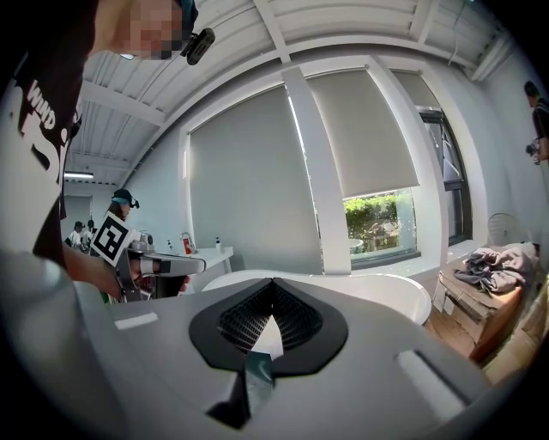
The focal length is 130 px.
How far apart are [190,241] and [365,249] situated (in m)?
1.849

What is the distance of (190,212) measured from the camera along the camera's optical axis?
154.2cm

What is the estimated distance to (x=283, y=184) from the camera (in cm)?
115.2

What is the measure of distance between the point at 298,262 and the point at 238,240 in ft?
2.122

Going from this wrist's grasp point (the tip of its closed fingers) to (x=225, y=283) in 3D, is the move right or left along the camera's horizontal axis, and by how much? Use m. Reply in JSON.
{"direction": "left", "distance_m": 0.346}

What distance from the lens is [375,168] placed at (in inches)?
34.88

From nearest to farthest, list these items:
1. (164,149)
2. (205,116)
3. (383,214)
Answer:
1. (383,214)
2. (205,116)
3. (164,149)

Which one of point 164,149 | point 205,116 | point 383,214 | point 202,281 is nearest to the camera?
point 202,281

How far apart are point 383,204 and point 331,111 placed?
3.337 feet

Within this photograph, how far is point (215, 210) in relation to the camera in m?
1.408

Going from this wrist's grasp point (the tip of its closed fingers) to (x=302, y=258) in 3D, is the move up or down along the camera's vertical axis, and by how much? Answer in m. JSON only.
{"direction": "down", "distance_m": 0.323}

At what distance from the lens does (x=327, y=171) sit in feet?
2.892

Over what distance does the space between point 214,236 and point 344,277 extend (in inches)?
53.51

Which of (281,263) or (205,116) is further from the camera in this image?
(205,116)

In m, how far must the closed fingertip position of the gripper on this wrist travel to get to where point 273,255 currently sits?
1.140

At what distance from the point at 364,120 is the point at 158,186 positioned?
2.816 meters

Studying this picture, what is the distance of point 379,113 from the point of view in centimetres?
81.7

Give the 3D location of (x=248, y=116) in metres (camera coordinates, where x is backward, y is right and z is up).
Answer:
(-1.251, -0.311, 1.134)

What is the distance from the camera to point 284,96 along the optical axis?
1.110 meters

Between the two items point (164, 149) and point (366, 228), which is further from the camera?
point (164, 149)

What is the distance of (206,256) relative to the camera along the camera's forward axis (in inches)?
40.83

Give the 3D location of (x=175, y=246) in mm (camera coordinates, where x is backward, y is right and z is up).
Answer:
(-1339, -1227, -369)

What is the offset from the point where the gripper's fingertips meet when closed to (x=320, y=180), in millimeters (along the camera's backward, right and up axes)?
(-794, 333, 316)

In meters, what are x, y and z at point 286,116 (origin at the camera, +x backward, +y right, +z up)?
(-1.117, 0.105, 1.001)

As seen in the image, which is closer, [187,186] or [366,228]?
[366,228]

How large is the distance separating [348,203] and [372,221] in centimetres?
29.5

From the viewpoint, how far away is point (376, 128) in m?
0.849
